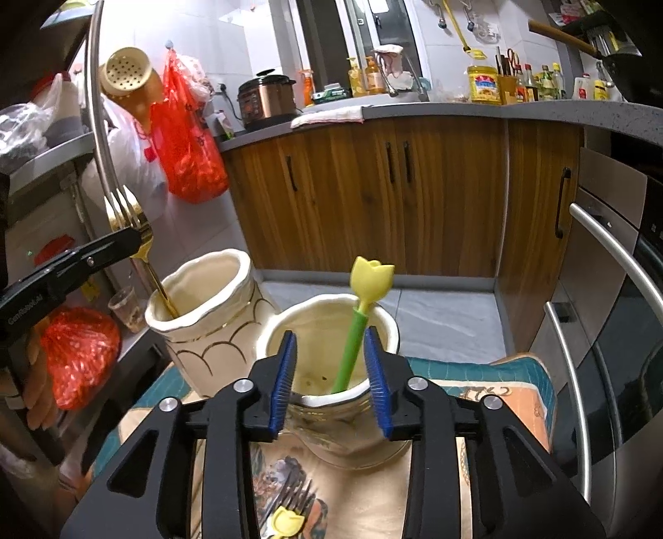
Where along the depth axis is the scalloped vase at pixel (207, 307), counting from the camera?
Approximately 12.2 centimetres
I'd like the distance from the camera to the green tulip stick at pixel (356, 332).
Approximately 14.9 centimetres
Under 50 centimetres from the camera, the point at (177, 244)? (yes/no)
No
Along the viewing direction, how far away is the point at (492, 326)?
Approximately 84.4 centimetres
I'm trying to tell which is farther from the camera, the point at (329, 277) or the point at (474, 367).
The point at (329, 277)
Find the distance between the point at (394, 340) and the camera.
Approximately 12.7 centimetres
